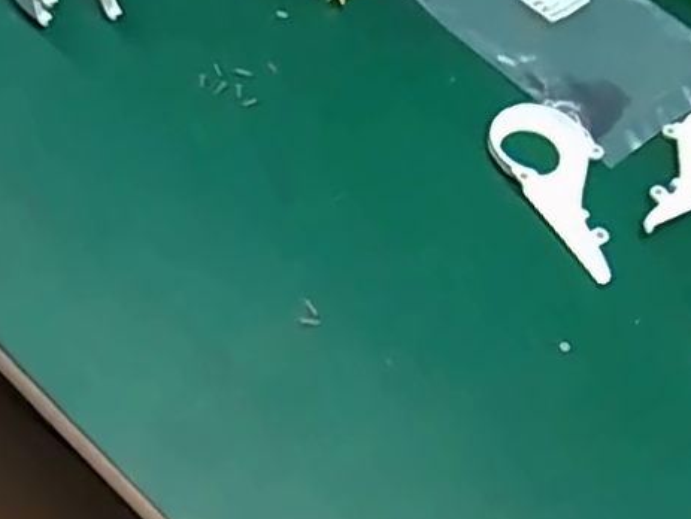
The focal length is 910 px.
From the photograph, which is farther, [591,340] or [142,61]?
[142,61]

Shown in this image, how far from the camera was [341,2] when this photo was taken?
0.480 m

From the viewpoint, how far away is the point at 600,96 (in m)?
0.462

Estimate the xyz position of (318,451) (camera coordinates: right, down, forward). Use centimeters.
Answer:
(-1.1, 7.3, 34.1)

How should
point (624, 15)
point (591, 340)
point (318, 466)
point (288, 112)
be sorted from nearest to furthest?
1. point (318, 466)
2. point (591, 340)
3. point (288, 112)
4. point (624, 15)

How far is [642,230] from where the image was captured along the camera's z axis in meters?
0.418

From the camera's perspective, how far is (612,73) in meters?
0.470

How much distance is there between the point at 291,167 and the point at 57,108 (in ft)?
0.378

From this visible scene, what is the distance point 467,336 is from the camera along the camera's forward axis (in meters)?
0.375

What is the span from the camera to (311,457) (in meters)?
0.339

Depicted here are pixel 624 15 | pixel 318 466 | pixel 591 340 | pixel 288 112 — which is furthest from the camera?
pixel 624 15

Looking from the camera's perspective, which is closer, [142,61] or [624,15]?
[142,61]

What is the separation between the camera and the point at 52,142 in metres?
0.414

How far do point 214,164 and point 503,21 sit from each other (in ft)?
0.569

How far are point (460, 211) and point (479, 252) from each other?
0.074ft

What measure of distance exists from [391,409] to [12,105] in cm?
22.6

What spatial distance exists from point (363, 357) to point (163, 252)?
0.100 metres

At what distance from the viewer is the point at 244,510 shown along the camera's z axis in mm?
322

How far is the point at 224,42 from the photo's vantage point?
0.444 meters

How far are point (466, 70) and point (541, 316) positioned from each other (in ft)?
0.467

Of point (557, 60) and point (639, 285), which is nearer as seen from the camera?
point (639, 285)

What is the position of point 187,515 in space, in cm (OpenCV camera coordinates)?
(-5.7, 9.2, 31.6)

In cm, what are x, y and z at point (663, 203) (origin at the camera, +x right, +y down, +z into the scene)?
(14.1, -2.4, 42.5)
